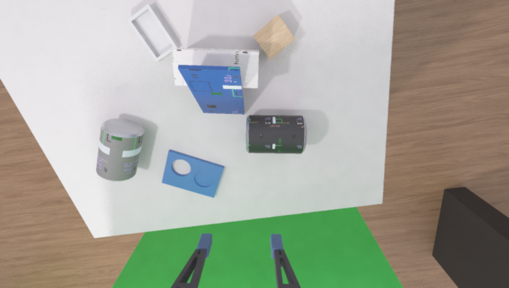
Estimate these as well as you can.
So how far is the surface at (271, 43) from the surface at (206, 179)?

roughly 32.0 cm

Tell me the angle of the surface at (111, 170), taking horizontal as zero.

roughly 9 degrees

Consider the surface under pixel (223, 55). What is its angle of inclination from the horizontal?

roughly 0 degrees

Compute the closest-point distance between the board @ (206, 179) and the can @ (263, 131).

roughly 8.3 cm

